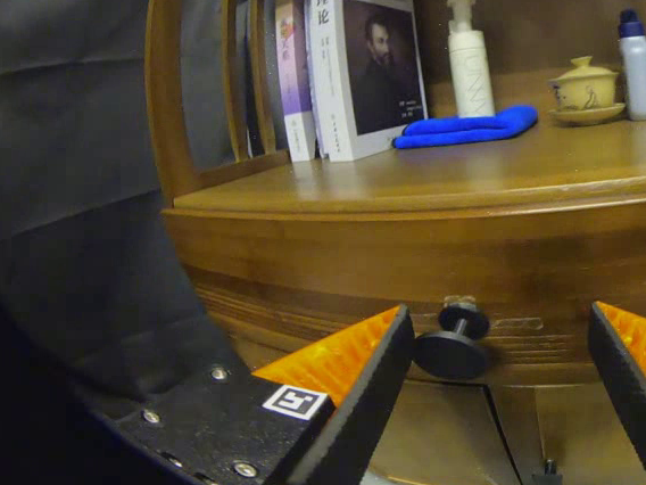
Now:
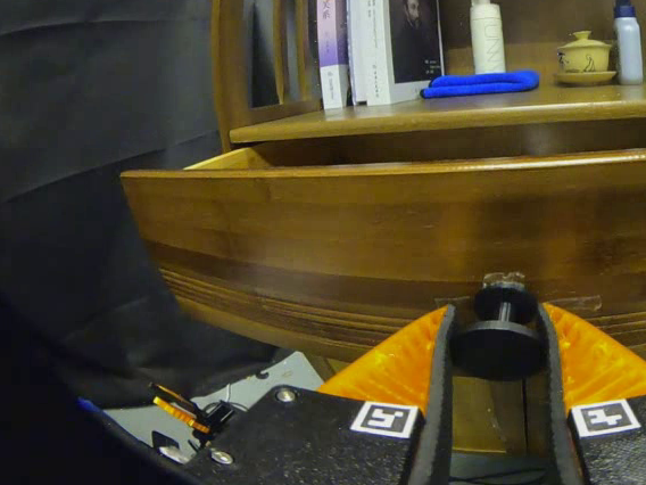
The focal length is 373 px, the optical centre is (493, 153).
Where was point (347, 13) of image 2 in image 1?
[307, 52]
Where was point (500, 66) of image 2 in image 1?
[487, 105]
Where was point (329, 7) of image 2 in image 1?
[288, 46]
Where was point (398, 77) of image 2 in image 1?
[364, 127]
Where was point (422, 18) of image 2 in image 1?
[393, 53]
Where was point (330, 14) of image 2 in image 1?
[289, 54]
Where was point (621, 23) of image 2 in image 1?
[628, 44]
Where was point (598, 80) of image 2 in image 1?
[603, 117]
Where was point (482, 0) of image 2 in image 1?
[461, 27]
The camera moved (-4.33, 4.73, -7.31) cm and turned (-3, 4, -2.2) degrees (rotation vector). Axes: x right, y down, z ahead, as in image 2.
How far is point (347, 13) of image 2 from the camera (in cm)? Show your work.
Same point in image 1: (307, 52)
Lens distortion: too large to triangulate
Depth ~ 42.1 cm
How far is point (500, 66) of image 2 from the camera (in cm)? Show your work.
Same point in image 1: (487, 105)
Lens distortion: too large to triangulate
Depth ~ 48.5 cm
